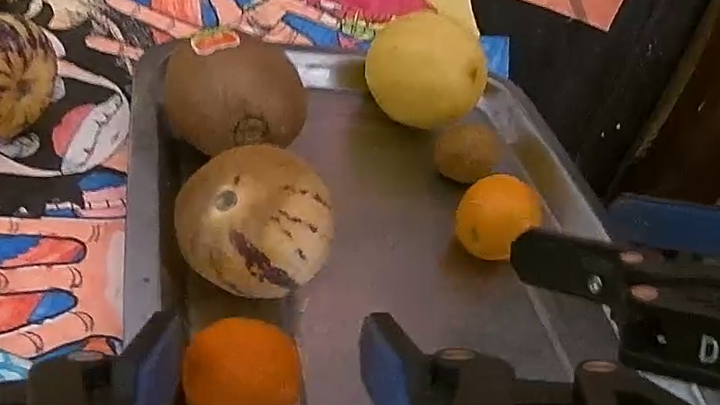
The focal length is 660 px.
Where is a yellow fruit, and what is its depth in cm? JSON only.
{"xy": [425, 80], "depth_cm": 28.3}
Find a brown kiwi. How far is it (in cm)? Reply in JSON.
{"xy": [233, 95], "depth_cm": 24.0}
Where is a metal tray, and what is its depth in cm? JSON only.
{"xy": [405, 271], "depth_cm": 23.7}
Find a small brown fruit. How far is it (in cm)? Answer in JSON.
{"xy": [466, 152], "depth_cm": 27.7}
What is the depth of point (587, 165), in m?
0.987
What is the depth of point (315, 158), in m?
0.278
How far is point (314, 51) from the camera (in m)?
0.330
